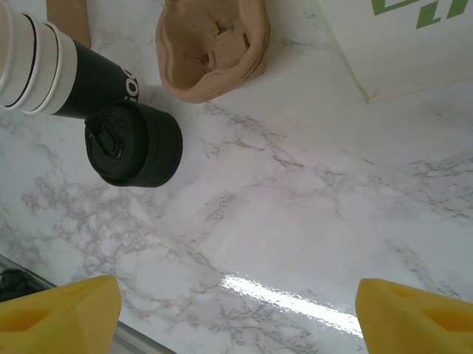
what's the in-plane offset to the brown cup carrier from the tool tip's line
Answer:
It needs 3 cm left and 8 cm up.
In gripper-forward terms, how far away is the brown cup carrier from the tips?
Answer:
Close to 25 cm.
